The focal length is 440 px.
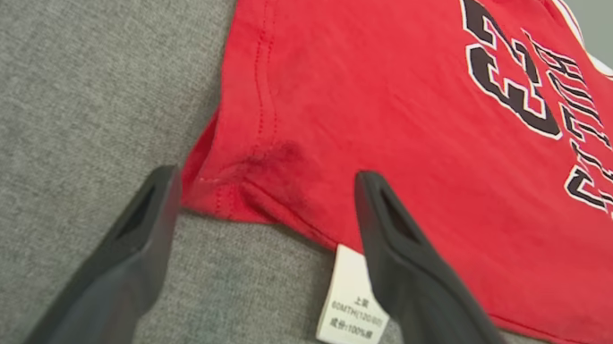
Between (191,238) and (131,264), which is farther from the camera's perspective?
(191,238)

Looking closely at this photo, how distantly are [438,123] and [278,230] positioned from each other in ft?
0.34

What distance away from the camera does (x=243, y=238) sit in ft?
0.44

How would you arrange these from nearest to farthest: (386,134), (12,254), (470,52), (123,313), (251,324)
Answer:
(123,313)
(12,254)
(251,324)
(386,134)
(470,52)

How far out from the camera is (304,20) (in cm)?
18.2

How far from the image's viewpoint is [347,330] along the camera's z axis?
13.6 centimetres

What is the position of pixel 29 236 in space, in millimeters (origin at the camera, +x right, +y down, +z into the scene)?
(-67, 16, 100)

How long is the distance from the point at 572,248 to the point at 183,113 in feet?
0.68

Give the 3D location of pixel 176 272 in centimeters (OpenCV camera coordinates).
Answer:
(-3.6, 2.8, 12.0)

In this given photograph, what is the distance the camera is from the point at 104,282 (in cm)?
7.2

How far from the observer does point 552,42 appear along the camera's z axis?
1.172 ft

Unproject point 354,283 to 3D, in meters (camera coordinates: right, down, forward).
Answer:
(0.015, 0.035, 0.139)

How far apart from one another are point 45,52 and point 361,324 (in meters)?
0.12

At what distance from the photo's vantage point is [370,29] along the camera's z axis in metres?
0.21

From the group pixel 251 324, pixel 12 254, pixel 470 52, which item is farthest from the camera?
pixel 470 52

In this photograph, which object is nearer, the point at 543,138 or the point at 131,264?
the point at 131,264

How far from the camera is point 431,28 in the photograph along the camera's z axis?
24.3cm

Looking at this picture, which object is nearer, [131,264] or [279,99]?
[131,264]

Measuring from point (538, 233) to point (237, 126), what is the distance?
165 mm

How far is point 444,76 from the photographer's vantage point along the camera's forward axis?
229 mm

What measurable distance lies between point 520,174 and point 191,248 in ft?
0.58

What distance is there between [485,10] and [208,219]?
0.841 ft

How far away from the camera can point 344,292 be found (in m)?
0.14
